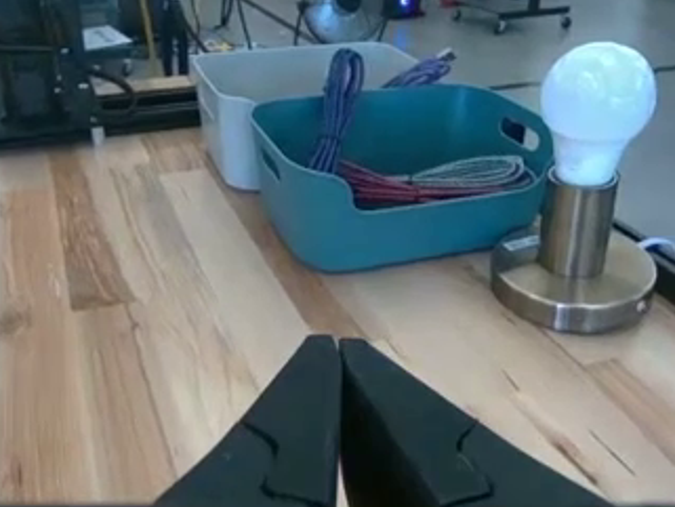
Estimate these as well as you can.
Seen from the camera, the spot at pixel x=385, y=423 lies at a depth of 7.7 cm.
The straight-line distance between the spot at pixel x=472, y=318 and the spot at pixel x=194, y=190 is 25.6 cm.
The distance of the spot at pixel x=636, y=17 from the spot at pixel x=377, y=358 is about 565.5 cm.
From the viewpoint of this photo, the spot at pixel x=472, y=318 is 42.1 cm away.
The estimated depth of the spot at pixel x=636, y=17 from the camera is 506.5 cm.
